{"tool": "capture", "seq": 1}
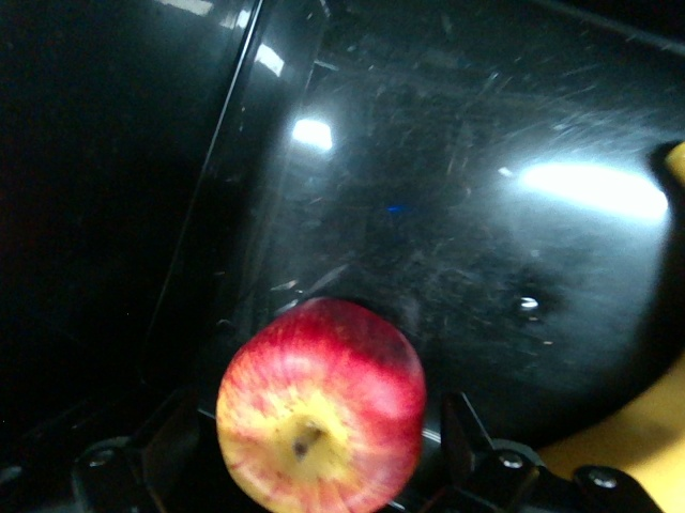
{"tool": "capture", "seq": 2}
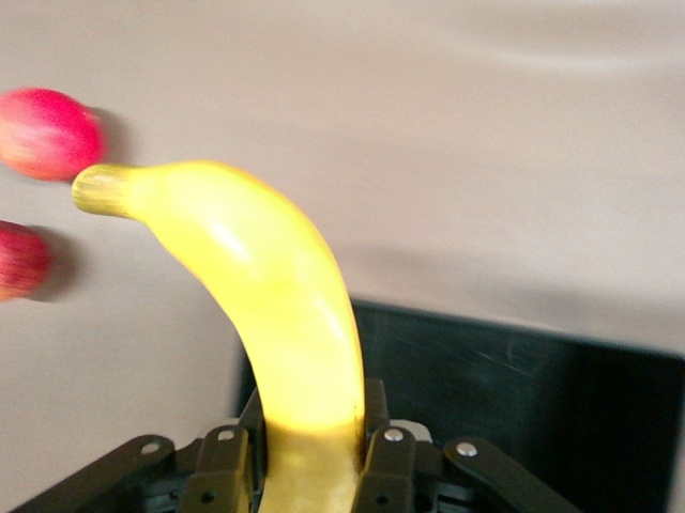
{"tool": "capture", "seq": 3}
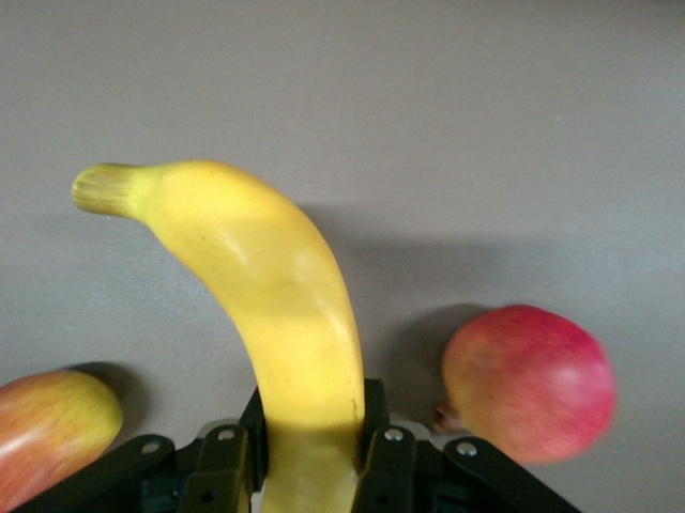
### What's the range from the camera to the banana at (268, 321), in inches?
approximately 4.5 in

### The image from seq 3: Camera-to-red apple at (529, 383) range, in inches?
approximately 7.0 in

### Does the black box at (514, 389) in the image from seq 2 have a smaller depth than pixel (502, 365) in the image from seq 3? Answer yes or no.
no

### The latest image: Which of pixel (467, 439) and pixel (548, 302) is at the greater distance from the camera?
pixel (548, 302)

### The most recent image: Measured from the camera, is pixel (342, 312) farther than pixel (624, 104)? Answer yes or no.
no

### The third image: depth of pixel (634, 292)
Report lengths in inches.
approximately 9.8 in

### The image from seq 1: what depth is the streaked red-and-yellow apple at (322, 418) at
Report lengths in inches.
approximately 4.7 in

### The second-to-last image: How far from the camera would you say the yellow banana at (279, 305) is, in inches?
approximately 4.4 in

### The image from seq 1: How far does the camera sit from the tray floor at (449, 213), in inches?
approximately 6.7 in

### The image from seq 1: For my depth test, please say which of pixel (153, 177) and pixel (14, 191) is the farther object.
pixel (153, 177)

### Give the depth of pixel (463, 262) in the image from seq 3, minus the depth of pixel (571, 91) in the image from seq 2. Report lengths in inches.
-5.5 in

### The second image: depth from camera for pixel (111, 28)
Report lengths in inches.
approximately 15.1 in

